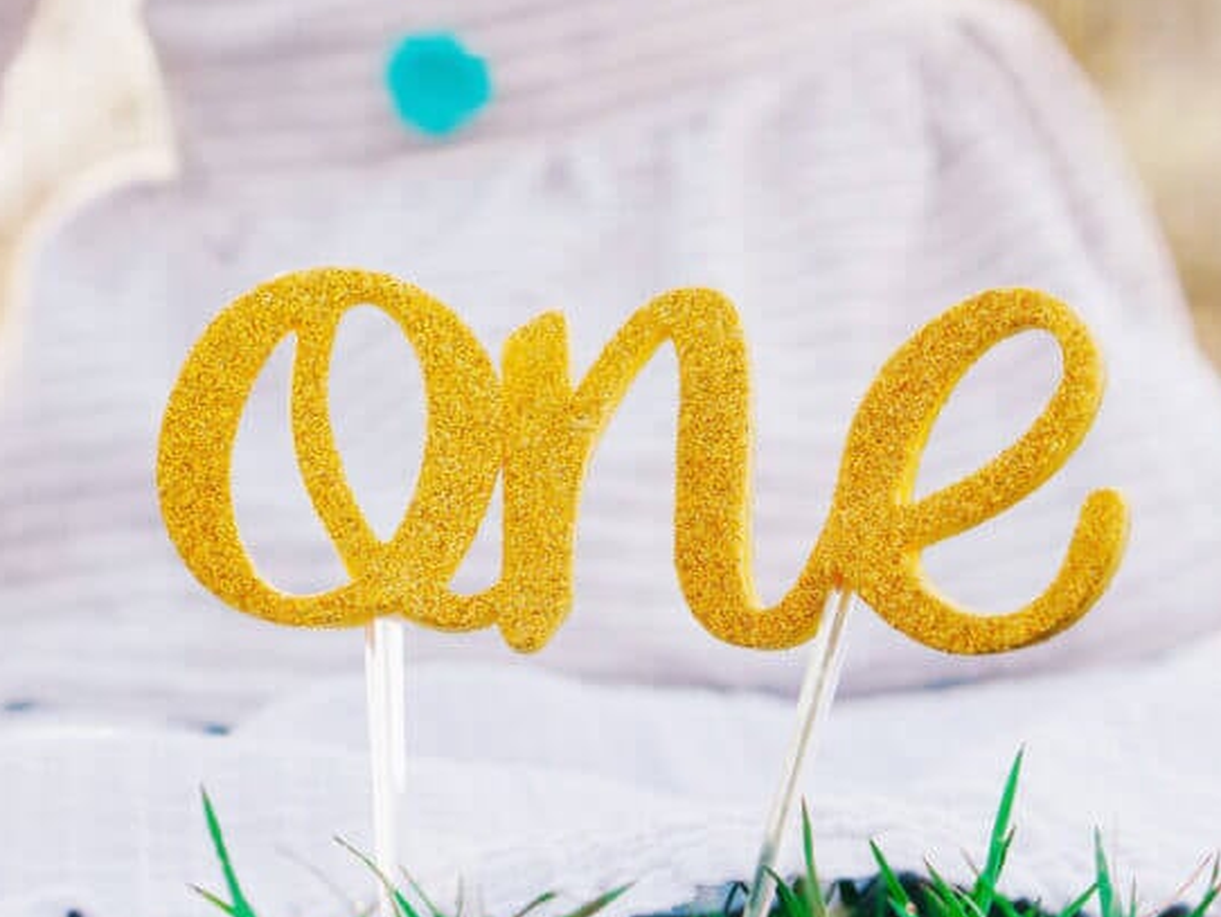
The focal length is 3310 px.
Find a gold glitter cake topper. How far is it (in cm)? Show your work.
Pixel: (562, 440)
Edges: (163, 447), (1123, 501)
Span in the image = √((1123 − 163)² + (501 − 447)²) = 962 px
True span ≈ 14.7 cm
Distance = focal length × true span / span in the image = 3310 × 14.7 / 962 = 50.6 cm
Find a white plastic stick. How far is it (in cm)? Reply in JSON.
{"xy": [791, 780], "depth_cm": 49.9}
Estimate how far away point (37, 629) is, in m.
0.649
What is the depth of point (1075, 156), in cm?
71.5
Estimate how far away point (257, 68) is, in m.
0.702
